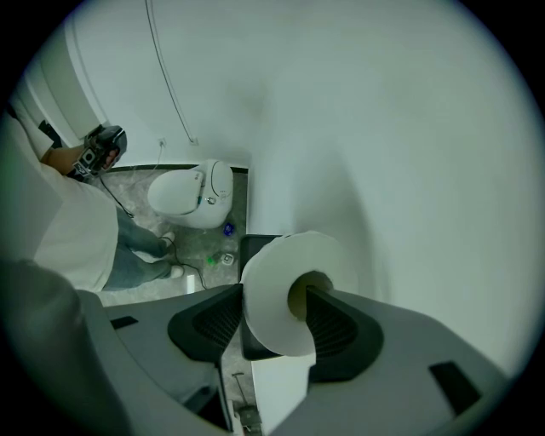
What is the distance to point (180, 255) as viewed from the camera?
1.300 meters

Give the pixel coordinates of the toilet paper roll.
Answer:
(270, 285)
